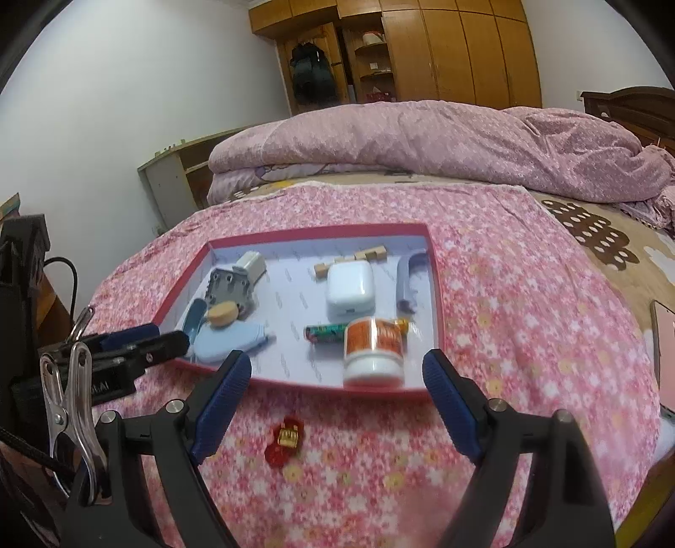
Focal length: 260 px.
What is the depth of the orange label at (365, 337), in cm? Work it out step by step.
Actual span ≈ 3.6 cm
Edge pixels: (346, 337), (401, 337)
Span in pixels = 401 − 346 = 55 px
Distance from the camera = focal length × actual span ÷ span in pixels = 260 × 3.6 ÷ 55 = 17.0 cm
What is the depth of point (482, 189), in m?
0.419
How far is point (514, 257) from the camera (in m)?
0.233
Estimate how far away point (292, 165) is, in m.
0.734
